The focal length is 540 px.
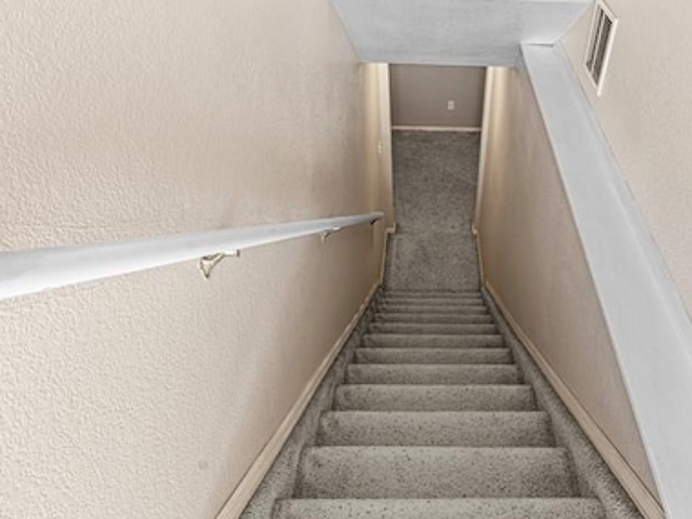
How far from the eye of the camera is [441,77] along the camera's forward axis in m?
6.52

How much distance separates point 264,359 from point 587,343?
938 millimetres

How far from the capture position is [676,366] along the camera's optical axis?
1099 mm

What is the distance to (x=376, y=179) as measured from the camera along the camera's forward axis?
15.4 ft

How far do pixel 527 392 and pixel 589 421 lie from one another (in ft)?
2.19

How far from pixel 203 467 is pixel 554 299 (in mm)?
1509

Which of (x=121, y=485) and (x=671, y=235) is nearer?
(x=121, y=485)

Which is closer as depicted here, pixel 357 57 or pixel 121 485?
pixel 121 485

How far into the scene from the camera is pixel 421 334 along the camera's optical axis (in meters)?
3.79

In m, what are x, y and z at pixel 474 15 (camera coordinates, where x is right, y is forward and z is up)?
(0.60, 2.42, 1.14)

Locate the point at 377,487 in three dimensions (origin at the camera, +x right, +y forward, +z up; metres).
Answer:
(0.10, 1.54, -0.64)

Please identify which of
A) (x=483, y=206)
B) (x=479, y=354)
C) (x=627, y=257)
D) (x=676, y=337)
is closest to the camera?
(x=676, y=337)

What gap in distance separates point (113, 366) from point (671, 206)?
1243 millimetres

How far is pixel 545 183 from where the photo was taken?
2.32 metres

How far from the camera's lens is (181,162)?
3.25 feet

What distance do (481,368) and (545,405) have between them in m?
0.62

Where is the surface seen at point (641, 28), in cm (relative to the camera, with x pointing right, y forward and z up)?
(91, 152, 72)

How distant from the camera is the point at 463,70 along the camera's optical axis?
632 centimetres

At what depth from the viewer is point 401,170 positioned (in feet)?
23.0

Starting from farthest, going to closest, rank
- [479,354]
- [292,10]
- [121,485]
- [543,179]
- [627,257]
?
[479,354]
[543,179]
[292,10]
[627,257]
[121,485]

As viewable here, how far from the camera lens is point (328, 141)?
2440 millimetres

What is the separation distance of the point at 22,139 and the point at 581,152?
66.5 inches

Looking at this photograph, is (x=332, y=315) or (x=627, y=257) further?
(x=332, y=315)
